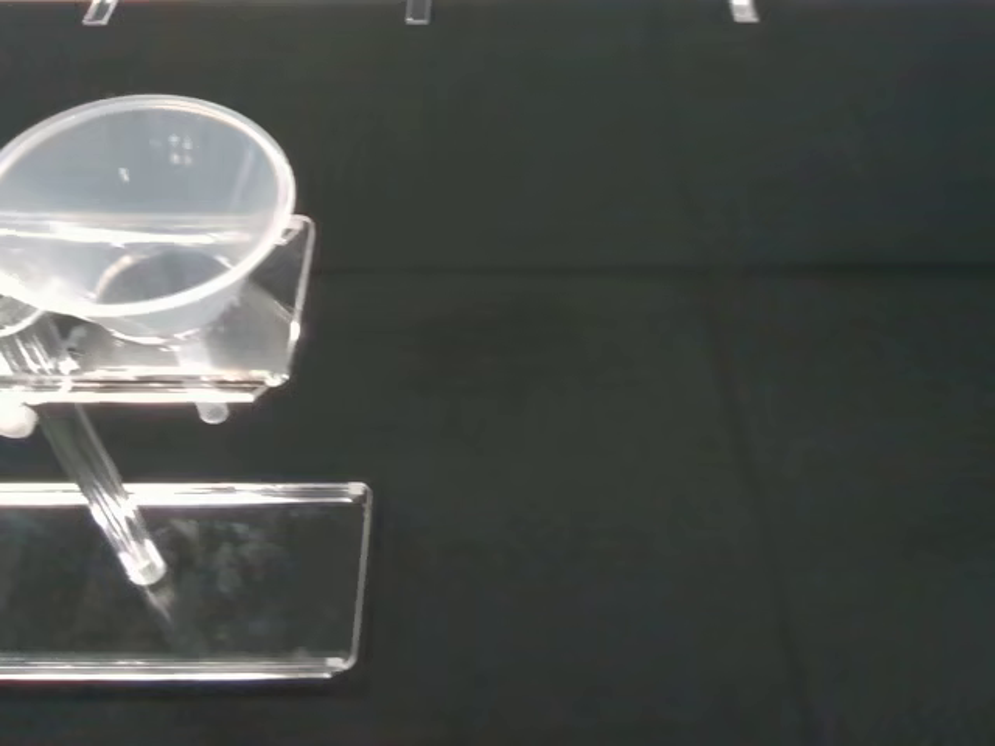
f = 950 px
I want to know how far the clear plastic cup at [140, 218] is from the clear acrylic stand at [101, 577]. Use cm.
20.6
